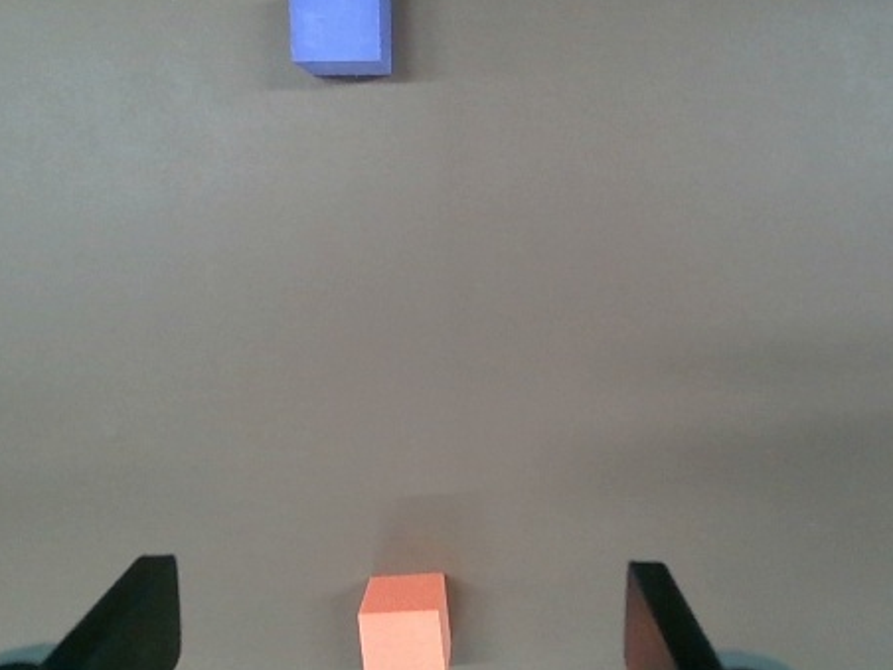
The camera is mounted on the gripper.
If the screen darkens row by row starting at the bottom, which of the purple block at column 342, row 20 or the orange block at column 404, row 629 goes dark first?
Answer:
the orange block
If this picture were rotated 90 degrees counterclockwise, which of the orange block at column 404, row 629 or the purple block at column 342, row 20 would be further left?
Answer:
the purple block
